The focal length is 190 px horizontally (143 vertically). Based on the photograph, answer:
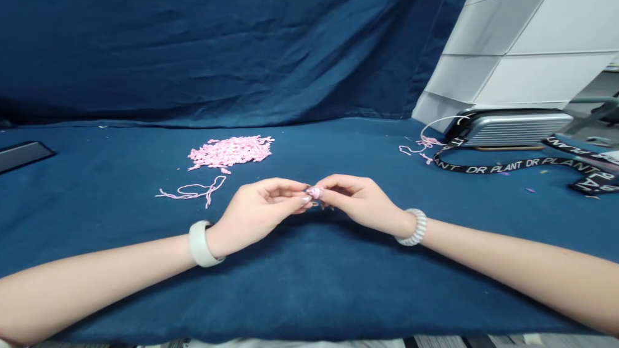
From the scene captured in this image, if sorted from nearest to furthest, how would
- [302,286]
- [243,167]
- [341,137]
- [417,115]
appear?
1. [302,286]
2. [243,167]
3. [341,137]
4. [417,115]

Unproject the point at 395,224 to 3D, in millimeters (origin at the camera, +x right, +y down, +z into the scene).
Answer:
(93, 72, 236)

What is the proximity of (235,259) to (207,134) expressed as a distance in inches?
19.50

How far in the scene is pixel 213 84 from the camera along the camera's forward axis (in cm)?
52.9

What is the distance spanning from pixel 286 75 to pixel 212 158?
0.394m

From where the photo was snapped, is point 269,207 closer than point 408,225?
Yes

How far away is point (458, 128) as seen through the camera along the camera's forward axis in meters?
0.494

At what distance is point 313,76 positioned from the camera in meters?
0.544

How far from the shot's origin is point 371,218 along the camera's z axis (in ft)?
0.772

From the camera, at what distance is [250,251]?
25.6 cm

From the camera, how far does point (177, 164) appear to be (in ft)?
1.364

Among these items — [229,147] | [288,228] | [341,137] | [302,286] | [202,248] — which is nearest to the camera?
[202,248]

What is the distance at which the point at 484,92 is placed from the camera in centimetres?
46.9

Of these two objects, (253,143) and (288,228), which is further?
(253,143)

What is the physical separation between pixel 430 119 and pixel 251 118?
0.592 meters

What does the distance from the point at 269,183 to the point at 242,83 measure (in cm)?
51.4

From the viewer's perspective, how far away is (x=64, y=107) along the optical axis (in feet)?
1.929

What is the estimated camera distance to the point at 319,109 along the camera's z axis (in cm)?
64.0

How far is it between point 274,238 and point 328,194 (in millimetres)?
117

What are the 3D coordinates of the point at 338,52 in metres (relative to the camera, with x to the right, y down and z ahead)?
(0.079, -0.438, 0.497)

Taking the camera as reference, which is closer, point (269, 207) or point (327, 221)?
point (269, 207)

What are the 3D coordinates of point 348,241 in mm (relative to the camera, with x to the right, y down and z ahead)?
(50, 119, 282)

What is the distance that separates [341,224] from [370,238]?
0.044 metres
